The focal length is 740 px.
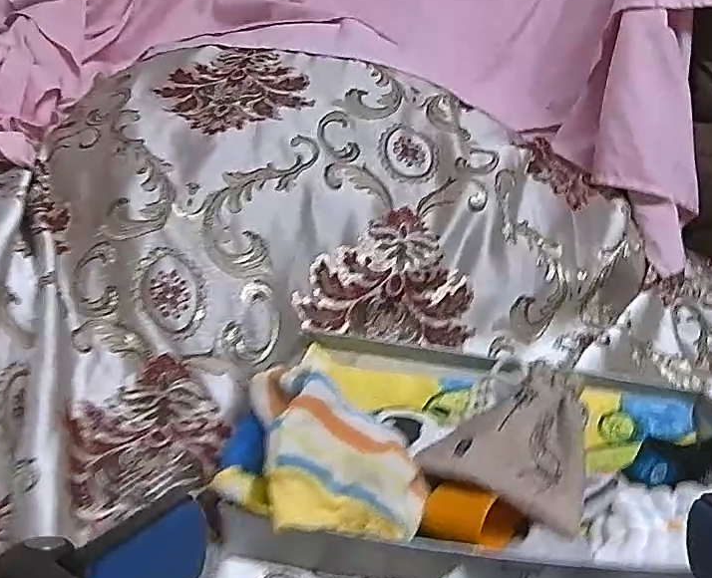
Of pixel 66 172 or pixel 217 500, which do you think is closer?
pixel 217 500

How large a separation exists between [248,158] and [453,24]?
0.53m

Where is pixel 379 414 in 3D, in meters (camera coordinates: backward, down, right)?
(-0.585, 0.099, 0.018)

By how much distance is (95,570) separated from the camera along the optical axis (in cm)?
10.4

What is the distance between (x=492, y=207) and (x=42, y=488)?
520 millimetres

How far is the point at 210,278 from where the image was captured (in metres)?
0.63

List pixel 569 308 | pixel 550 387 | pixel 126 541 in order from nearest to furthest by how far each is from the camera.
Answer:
1. pixel 126 541
2. pixel 550 387
3. pixel 569 308

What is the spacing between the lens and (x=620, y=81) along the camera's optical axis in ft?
2.82

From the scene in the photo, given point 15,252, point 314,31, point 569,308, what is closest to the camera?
point 15,252

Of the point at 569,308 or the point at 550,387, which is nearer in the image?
the point at 550,387

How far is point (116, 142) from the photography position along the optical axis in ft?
2.29

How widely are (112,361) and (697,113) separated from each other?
0.77m

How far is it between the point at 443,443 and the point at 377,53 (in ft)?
1.89

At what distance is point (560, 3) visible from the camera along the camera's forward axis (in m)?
1.08

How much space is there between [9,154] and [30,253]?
0.645 ft

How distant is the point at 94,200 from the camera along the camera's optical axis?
0.66 m

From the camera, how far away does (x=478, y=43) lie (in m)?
1.10

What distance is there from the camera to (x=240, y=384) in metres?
0.57

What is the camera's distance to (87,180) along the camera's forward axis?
2.217ft

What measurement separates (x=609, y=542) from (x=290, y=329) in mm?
334

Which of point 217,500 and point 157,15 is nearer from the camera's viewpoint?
point 217,500

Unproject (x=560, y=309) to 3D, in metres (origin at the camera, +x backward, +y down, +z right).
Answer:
(-0.731, 0.020, 0.205)

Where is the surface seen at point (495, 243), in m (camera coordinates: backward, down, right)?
(-0.725, -0.045, 0.136)
